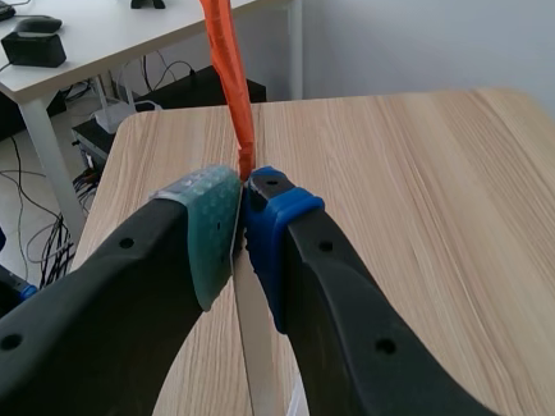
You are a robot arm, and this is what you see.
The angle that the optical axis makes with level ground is 42 deg.
